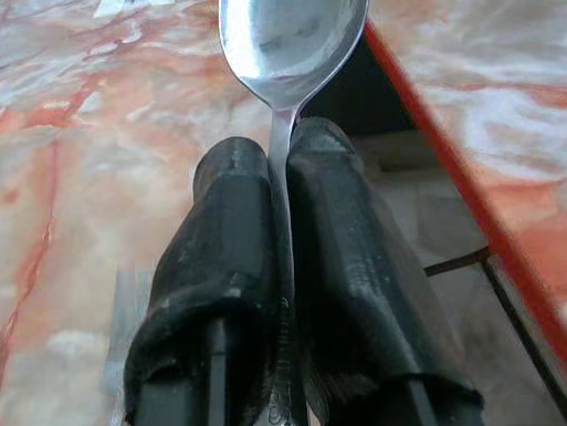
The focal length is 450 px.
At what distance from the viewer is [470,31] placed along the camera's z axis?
321mm

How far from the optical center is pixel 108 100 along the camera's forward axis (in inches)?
12.76

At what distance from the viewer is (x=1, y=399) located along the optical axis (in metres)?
0.156

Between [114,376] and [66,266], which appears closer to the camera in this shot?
[114,376]

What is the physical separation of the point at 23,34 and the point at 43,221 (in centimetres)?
36.4

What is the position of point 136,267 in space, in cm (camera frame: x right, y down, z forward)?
(-6.6, 2.4, 19.7)

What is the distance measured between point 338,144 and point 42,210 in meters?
0.202

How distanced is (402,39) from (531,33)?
84mm

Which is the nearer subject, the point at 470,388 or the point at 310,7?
the point at 470,388

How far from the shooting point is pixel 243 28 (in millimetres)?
118

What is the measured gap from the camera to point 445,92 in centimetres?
26.1

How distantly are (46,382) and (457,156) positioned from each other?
201 mm

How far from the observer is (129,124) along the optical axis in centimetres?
29.4

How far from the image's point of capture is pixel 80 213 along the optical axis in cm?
22.9

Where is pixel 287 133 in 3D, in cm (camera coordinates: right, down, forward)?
(0.1, -1.8, 9.8)

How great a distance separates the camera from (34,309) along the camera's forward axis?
185mm

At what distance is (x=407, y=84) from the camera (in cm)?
27.5

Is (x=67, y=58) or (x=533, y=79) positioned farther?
(x=67, y=58)

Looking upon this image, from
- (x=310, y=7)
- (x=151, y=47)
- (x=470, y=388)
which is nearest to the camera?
(x=470, y=388)

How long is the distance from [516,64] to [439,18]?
9.5cm

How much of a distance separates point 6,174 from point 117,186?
3.20 inches

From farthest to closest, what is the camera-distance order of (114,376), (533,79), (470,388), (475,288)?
(475,288) > (533,79) > (114,376) > (470,388)

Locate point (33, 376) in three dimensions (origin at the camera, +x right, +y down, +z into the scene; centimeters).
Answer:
(-9.3, 6.1, 16.2)
